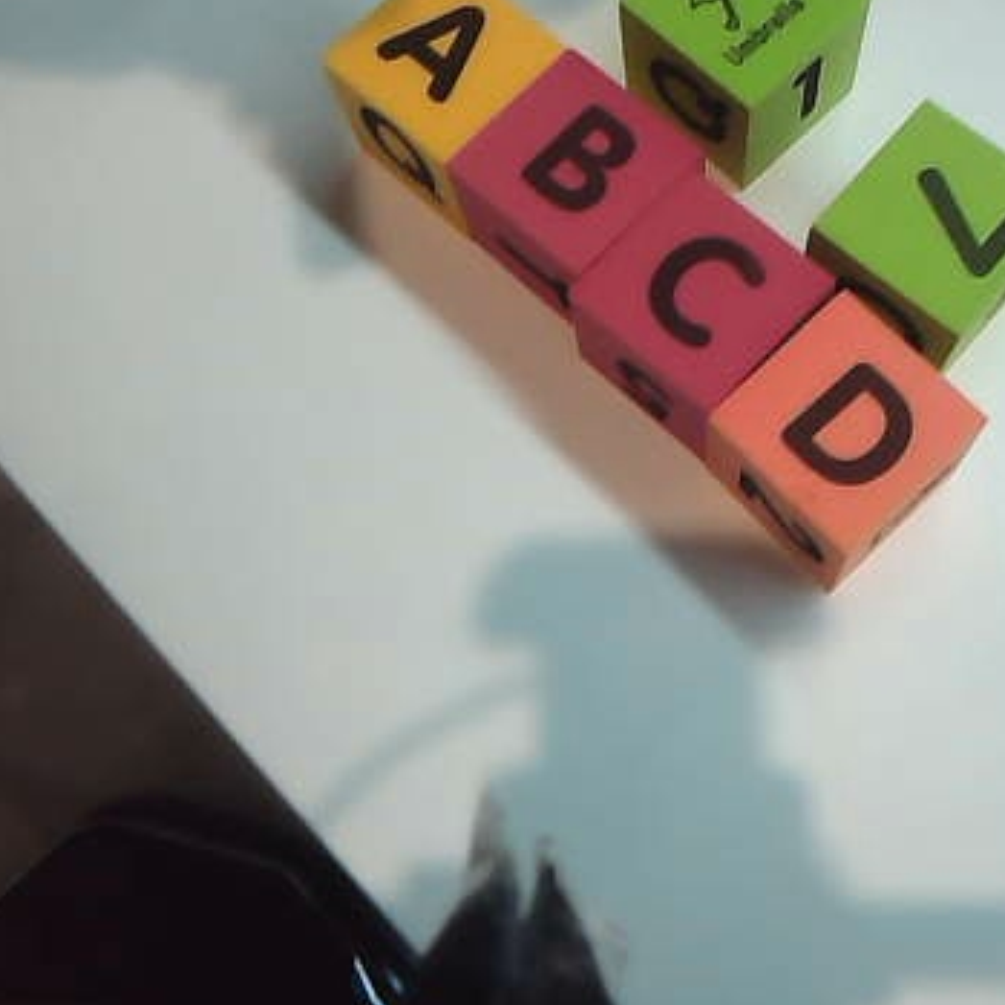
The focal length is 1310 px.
Prompt: To slide the yellow-orange block @ (848,424) away from the centre of the photo, which side of it should I push, left or right?
Response: left

Prompt: If a horizontal line swept down the image from its top edge, which would it touch first, the lime-green cube @ (747,27) or the magenta block @ (701,289)?
Response: the lime-green cube

Prompt: Should the camera swing left or right to bring the magenta block @ (701,289) toward the centre of the view?
Response: right

Prompt: Dragging the magenta block @ (701,289) to the right in the image: toward the centre or away from the centre?
Response: away from the centre

